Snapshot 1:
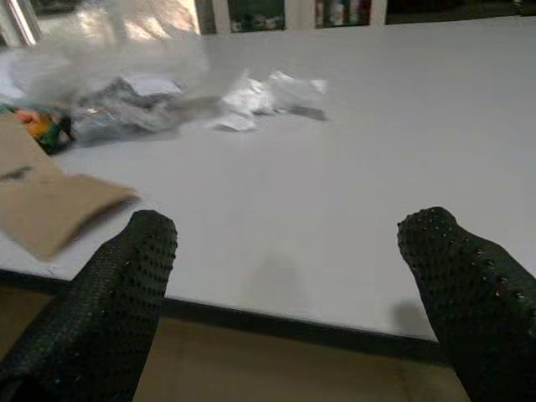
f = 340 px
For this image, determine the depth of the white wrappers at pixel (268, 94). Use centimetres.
31.7 cm
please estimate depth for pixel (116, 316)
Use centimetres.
6.4 cm
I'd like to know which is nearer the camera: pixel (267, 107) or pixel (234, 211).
Pixel (234, 211)
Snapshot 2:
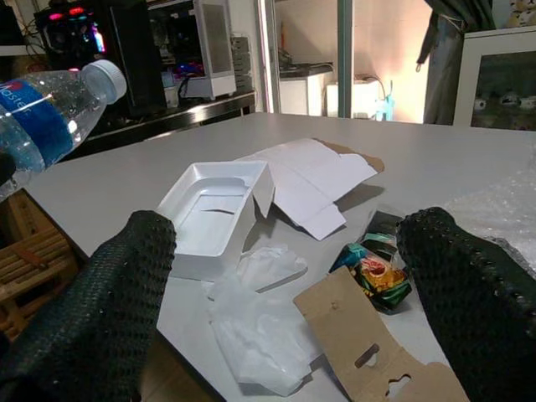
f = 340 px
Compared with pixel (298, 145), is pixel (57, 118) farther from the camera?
No
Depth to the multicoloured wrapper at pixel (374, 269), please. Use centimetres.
23.0 cm
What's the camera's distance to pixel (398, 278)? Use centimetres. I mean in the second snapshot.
22.4 cm
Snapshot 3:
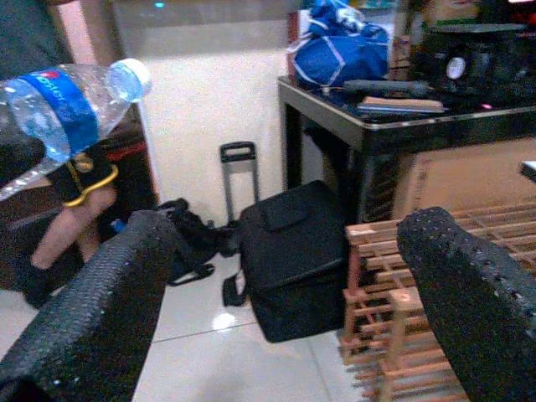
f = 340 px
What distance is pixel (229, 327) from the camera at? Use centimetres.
102.0 cm
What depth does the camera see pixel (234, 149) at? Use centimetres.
129.5 cm
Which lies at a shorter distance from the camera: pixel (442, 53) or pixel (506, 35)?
Pixel (506, 35)
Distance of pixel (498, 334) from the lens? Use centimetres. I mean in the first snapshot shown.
6.3 cm
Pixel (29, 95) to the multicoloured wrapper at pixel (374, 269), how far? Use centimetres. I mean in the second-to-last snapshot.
24.0 cm
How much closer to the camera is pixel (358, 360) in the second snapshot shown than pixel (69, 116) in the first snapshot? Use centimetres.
10.6 cm
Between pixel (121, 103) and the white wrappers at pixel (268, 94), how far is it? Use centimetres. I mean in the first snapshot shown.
12.9 cm
